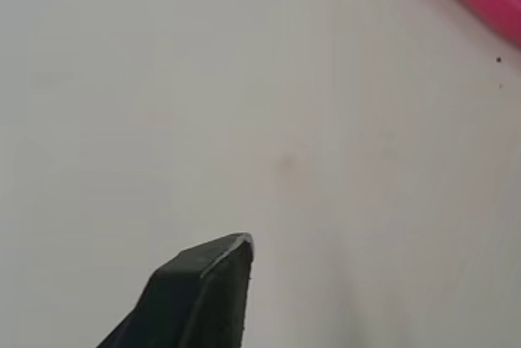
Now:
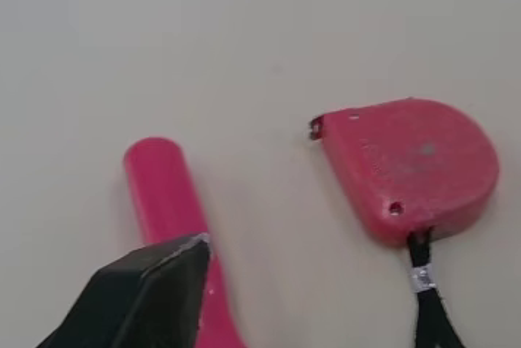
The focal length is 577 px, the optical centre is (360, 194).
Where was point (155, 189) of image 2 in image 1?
out of view
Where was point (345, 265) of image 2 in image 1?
out of view
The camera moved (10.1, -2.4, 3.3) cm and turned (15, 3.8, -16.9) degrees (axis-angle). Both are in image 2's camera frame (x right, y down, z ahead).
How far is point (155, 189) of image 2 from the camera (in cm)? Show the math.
In image 1: out of view, so can't triangulate
Estimated depth ≈ 18.0 cm
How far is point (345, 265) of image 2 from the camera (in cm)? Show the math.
In image 1: out of view, so can't triangulate
Estimated depth ≈ 20.0 cm
